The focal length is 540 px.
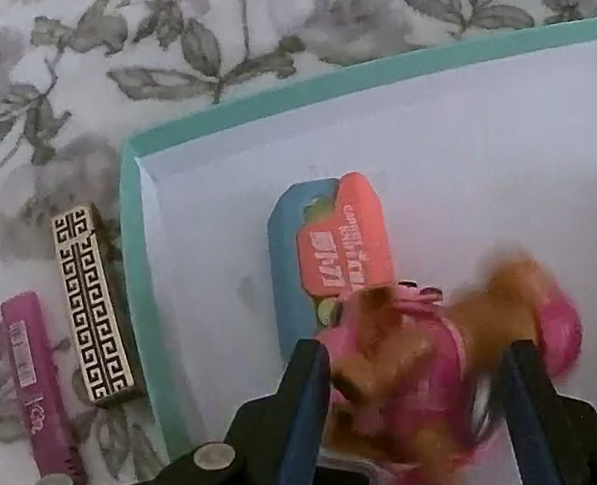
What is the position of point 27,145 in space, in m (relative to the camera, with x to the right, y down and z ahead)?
(-0.141, -0.047, 0.250)

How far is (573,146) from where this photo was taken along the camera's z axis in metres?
0.21

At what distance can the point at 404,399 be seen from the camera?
138 mm

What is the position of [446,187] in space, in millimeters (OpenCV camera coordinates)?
(59, -22, 212)

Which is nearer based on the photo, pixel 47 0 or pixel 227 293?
pixel 227 293

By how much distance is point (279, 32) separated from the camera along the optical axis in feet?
0.84

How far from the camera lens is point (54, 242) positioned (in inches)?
8.27

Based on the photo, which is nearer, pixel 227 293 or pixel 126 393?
pixel 126 393

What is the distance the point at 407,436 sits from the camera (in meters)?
0.14

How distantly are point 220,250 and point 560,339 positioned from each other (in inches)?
5.12

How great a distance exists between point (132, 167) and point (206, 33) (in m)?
0.09

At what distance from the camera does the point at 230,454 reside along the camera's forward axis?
0.08 m

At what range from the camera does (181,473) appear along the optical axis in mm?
75

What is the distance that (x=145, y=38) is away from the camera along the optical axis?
265 millimetres

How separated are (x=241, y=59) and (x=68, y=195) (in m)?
0.10

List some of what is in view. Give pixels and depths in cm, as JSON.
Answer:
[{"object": "teal-rimmed white tray", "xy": [415, 63], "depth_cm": 21.1}, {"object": "patterned bar", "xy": [96, 309], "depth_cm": 19.6}, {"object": "pink tube", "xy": [39, 388], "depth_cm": 19.0}]

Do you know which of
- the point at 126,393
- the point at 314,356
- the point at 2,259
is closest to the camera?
the point at 314,356

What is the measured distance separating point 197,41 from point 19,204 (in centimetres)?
11.8
